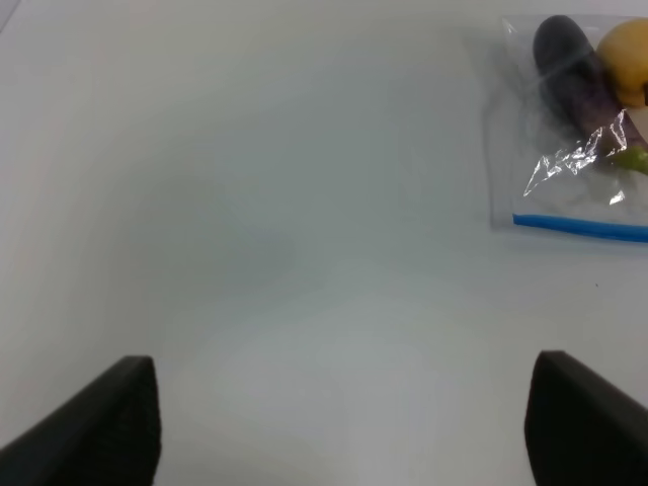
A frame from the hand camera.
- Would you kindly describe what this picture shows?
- A mostly empty pale grey surface is seen past two dark gripper tips, with a clear, blue-edged bag holding a dark purple item and a yellowish one in the upper right corner.
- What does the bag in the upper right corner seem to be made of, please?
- Clear plastic
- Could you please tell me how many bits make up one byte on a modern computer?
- Eight bits
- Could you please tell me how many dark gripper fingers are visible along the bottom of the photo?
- There are two dark gripper fingers visible.
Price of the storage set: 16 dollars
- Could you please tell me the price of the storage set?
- The storage set costs 16 dollars.
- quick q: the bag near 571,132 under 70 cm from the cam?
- Yes
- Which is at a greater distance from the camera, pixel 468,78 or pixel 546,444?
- Pixel 468,78
